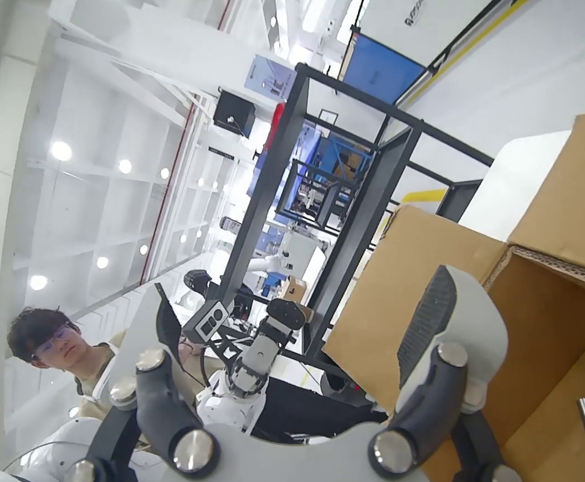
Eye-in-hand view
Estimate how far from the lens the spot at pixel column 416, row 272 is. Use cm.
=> 28.3 centimeters.
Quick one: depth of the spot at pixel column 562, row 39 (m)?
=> 1.189 meters.
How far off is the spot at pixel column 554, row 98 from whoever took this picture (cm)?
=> 109.9 centimeters.
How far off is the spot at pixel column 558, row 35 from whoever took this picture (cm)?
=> 123.4 centimeters.
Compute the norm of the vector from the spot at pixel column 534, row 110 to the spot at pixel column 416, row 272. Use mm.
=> 1521 millimeters.
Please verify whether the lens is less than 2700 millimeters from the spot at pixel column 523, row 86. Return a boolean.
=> True
